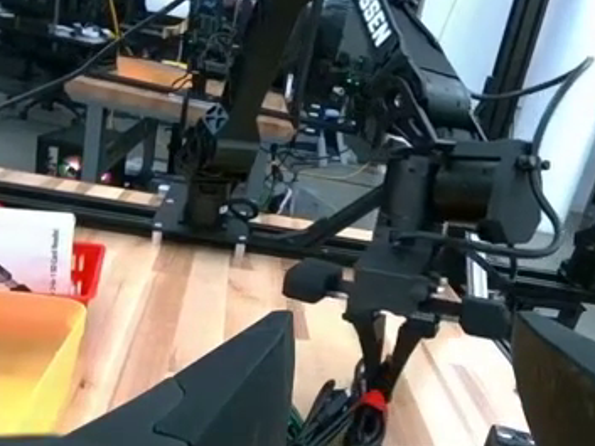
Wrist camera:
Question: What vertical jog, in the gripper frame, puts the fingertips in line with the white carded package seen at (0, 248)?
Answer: down by 9.4 centimetres

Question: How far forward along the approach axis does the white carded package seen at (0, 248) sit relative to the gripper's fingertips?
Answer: about 30.0 centimetres

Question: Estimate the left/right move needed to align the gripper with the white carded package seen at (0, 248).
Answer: left by 29.1 centimetres

